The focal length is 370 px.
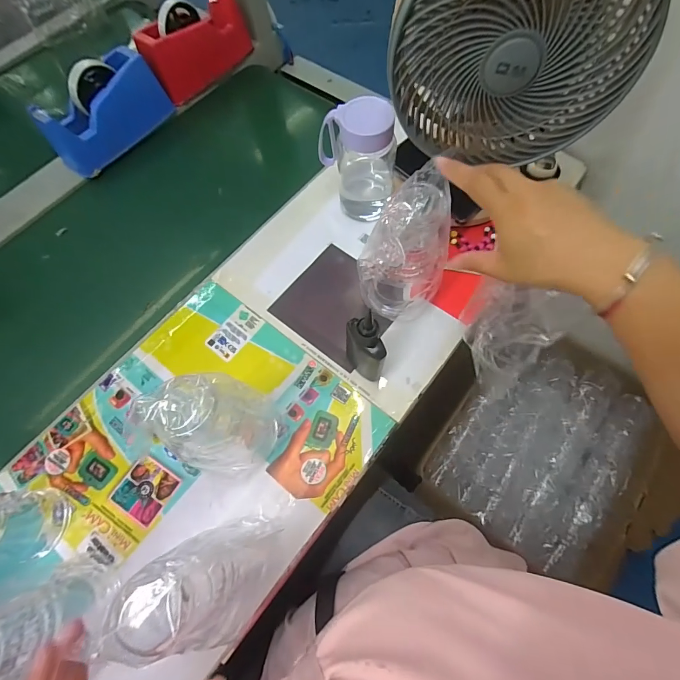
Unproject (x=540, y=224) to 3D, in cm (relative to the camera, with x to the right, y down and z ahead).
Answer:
(14.9, -8.6, 27.4)

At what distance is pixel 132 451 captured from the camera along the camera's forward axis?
18.03 inches

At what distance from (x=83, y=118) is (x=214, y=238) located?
0.305 m

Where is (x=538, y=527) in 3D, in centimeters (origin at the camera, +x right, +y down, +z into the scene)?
(44.0, 41.5, 81.2)

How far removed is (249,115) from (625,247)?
0.777 m

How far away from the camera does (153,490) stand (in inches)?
17.26

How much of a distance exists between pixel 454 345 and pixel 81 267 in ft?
2.093

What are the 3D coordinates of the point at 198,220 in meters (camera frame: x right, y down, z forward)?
(-0.309, -0.260, 0.817)

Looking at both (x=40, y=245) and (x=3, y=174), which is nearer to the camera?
(x=40, y=245)

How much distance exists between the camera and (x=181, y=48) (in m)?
0.649

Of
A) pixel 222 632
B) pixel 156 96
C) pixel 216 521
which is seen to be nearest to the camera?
pixel 222 632

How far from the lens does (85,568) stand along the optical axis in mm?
400

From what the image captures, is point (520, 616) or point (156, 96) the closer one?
point (520, 616)

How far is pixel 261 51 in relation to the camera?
2.442ft

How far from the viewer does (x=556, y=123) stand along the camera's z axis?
0.390m

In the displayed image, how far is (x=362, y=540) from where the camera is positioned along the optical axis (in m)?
0.529

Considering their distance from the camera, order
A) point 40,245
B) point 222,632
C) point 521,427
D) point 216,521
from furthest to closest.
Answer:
point 521,427
point 40,245
point 216,521
point 222,632

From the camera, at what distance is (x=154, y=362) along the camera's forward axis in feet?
1.640

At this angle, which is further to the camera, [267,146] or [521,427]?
[521,427]

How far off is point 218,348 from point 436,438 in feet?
1.833

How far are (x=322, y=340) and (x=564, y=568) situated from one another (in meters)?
0.768

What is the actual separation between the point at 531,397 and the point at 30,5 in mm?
1421

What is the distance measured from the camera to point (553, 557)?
2.626ft
